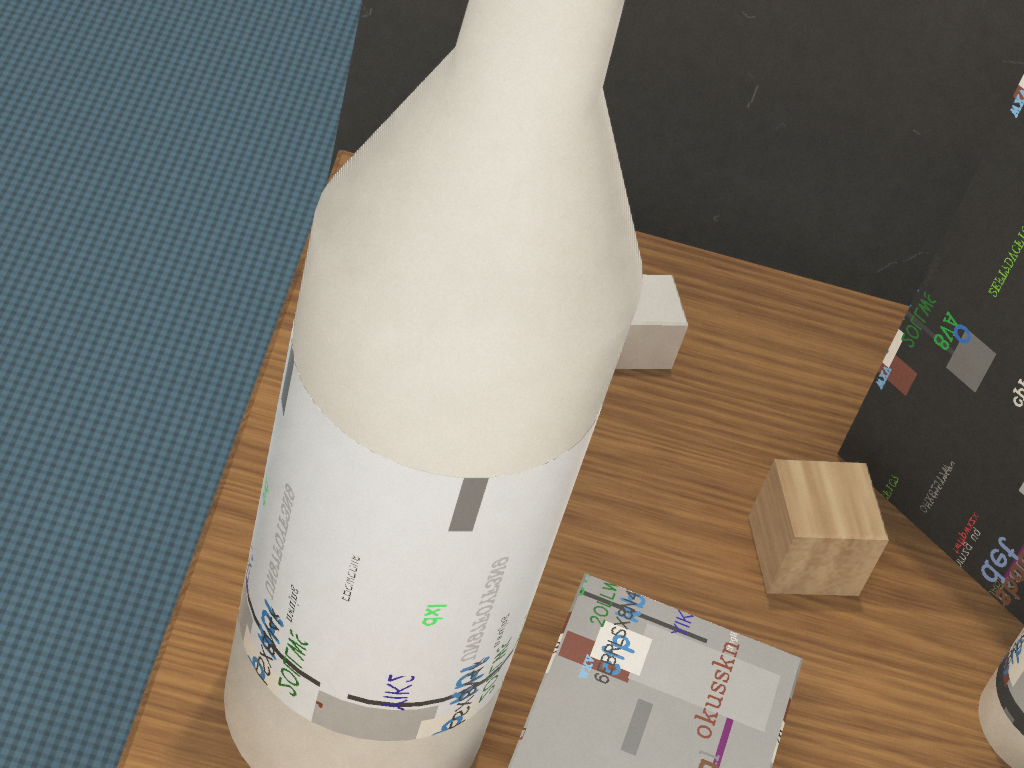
<question>Give the range difference of the spot at pixel (37, 356) relative to the cube at (817, 527).
Options: 1567 millimeters | 950 millimeters | 2585 millimeters | 4264 millimeters</question>
<answer>950 millimeters</answer>
<question>Could you tell me how far apart the cube at (817, 527) and the spot at pixel (455, 744) really are?
Options: 528 millimeters | 75 millimeters | 276 millimeters | 144 millimeters</question>
<answer>144 millimeters</answer>
<question>is the spot at pixel (628, 485) further away than 1000 millimeters from cam
Options: No | Yes</question>
<answer>No</answer>
<question>what is distance of the spot at pixel (455, 744) to the camera
Options: 930 millimeters | 580 millimeters</question>
<answer>580 millimeters</answer>
<question>For the spot at pixel (490, 488) and the spot at pixel (747, 711), which is farther from the camera?
Options: the spot at pixel (747, 711) | the spot at pixel (490, 488)</question>
<answer>the spot at pixel (747, 711)</answer>
<question>what is distance of the spot at pixel (431, 506) to the camera
Options: 491 millimeters | 129 millimeters | 66 millimeters | 252 millimeters</question>
<answer>491 millimeters</answer>
